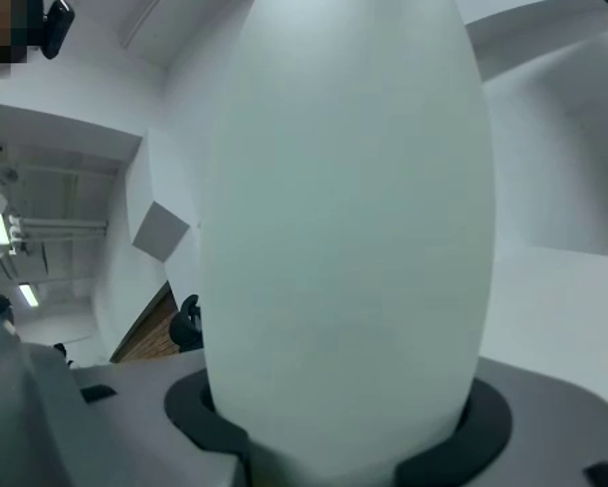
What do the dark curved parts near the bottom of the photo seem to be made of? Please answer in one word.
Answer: Plastic
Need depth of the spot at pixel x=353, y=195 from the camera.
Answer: Approximately 4.6 centimetres
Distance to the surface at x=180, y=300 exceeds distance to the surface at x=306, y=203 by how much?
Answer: Approximately 99.2 centimetres
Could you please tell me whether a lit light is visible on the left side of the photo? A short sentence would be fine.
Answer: Yes, a lit light is visible on the left side.
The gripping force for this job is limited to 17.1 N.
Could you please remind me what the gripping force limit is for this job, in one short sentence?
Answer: The gripping force limit is 17.1 N.
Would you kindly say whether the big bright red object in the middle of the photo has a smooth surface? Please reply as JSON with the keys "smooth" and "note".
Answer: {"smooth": true, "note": "The big object in the middle is pale greenish white, not bright red."}
